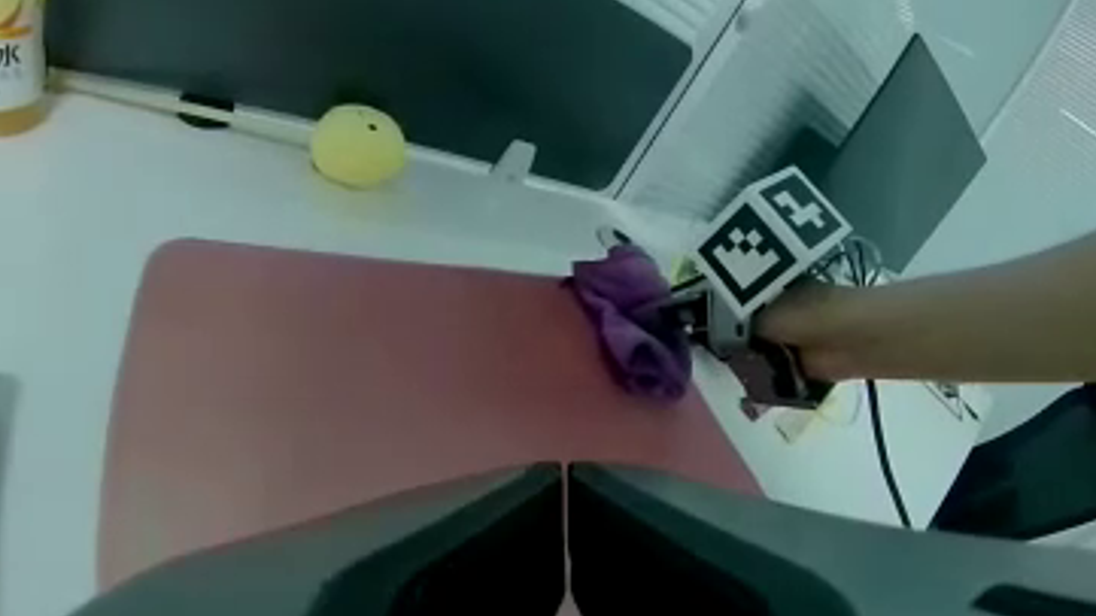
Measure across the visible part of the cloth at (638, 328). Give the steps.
True size ≈ 14.6 cm
Opposite edges: (605, 256), (672, 399)
Size in pixels = √((672 − 605)² + (399 − 256)²) = 158 px
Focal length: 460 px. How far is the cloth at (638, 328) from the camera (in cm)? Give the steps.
Depth = focal length × true size / size in pixels = 460 × 14.6 / 158 = 42.5 cm
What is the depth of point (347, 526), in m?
0.070
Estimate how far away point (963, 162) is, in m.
0.817
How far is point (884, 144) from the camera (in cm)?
65.6
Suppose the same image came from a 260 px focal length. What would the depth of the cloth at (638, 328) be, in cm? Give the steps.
Depth = focal length × true size / size in pixels = 260 × 14.6 / 158 = 24.0 cm
